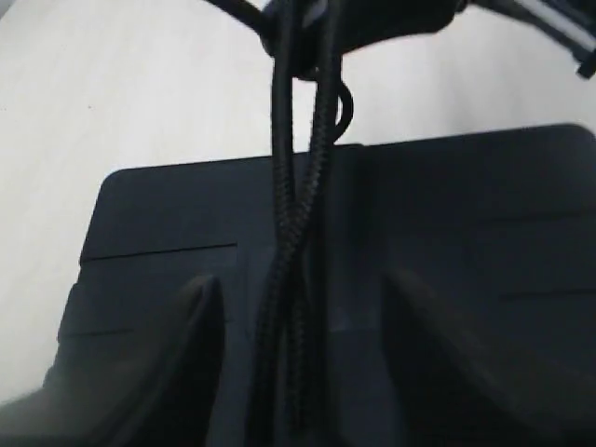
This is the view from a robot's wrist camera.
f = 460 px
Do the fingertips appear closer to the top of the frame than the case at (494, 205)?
no
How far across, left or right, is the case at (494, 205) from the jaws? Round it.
0.09 meters to the right
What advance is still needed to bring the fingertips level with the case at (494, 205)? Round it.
roughly 0.10 meters
